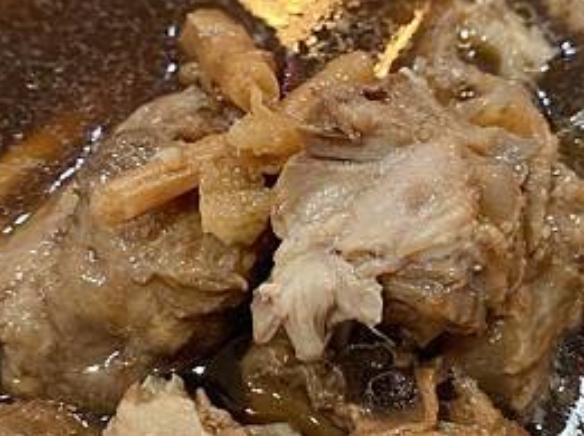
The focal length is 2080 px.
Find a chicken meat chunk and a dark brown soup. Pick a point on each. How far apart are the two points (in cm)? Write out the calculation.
Chicken meat chunk: pixel (104, 276), depth ~ 25.6 cm
Dark brown soup: pixel (571, 396), depth ~ 27.0 cm
Gap across the image ~ 6.2 cm
Depth gap = 27.0 - 25.6 = 1.4 cm
Straight-line distance = sqrt(gap across the image**2 + depth gap**2) = sqrt(6.2**2 + 1.4**2) = 6.4 cm
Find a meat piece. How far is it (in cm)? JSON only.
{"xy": [441, 206], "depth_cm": 24.2}
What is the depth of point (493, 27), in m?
0.304
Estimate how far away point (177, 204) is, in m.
0.256
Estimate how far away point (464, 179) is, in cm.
24.4
